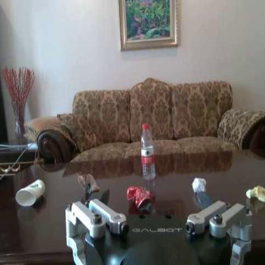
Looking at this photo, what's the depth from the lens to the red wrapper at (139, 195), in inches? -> Roughly 26.1 in.
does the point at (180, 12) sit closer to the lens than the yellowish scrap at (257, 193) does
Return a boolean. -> false
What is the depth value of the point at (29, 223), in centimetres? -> The point at (29, 223) sits about 63.9 cm away.
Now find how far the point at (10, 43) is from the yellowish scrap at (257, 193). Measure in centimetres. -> They're about 325.1 cm apart.
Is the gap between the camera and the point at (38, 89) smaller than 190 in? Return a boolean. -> true
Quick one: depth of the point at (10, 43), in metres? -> 2.704 m.
